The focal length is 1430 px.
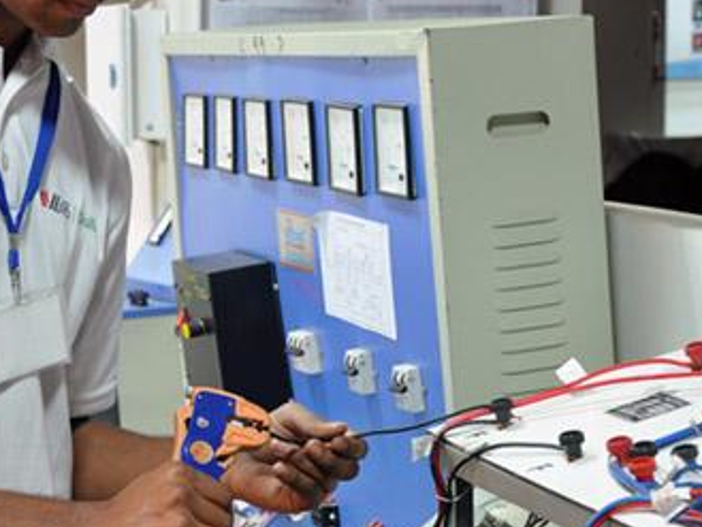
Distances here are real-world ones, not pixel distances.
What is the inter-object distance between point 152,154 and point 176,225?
594 mm

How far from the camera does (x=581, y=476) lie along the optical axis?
4.59 ft

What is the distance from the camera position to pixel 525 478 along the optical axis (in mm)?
1418

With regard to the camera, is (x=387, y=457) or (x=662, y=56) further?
(x=662, y=56)

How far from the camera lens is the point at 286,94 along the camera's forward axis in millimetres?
2447

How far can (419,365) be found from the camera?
221cm

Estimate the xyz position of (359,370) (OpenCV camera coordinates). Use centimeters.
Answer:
(1, 17, 235)

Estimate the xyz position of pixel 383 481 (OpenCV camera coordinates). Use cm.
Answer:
(5, 36, 241)

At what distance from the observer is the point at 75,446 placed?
1348 mm

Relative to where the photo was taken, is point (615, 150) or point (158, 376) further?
point (615, 150)

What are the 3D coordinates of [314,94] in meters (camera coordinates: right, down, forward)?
(-0.06, -0.28, 2.37)

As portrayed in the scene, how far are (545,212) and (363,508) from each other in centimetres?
63

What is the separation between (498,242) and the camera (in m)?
2.16

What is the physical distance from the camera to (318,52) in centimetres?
230

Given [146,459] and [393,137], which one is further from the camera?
[393,137]

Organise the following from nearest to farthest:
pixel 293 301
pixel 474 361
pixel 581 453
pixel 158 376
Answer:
pixel 581 453
pixel 474 361
pixel 293 301
pixel 158 376

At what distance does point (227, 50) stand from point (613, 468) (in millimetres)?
1411

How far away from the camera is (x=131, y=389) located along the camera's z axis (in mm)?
3067

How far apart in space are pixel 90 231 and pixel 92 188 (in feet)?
0.13

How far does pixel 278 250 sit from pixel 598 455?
3.91 ft

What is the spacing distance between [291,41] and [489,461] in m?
1.09

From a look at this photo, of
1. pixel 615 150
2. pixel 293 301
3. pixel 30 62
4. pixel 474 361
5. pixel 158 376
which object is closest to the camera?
pixel 30 62

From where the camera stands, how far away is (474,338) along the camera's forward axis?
215 centimetres
